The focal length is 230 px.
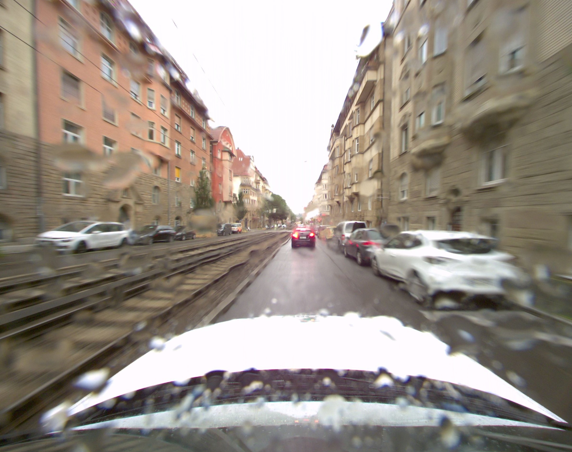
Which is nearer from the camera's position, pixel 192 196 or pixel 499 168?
pixel 499 168

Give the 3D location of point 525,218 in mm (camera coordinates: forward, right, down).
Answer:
(6736, 7321, -217)

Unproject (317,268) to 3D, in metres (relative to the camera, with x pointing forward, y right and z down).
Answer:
(8.72, 1.22, 1.57)

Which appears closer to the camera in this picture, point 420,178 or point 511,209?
point 511,209

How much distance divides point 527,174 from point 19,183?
2364cm

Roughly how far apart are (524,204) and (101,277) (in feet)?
44.1

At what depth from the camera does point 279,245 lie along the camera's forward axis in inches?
728

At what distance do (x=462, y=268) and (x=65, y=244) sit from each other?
16.0m

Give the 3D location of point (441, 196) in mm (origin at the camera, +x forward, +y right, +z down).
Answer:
(10985, 7646, -1401)

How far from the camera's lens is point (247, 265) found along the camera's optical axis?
31.2 feet

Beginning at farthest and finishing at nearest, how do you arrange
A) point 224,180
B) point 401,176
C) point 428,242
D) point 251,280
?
1. point 224,180
2. point 401,176
3. point 251,280
4. point 428,242

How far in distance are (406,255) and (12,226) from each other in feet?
66.9

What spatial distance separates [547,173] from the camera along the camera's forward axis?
6.17m

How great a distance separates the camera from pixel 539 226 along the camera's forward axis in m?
6.35

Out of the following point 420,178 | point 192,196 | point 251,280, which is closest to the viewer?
point 251,280

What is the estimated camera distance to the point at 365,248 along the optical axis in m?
8.55

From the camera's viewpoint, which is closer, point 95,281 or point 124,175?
point 95,281

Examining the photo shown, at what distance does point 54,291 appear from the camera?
6.11 metres

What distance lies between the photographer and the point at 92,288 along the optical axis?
6.09 m

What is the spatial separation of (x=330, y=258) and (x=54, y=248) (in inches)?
533

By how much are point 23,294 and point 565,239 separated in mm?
13597

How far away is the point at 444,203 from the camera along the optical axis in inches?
420

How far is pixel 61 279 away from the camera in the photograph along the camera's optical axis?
6.89m
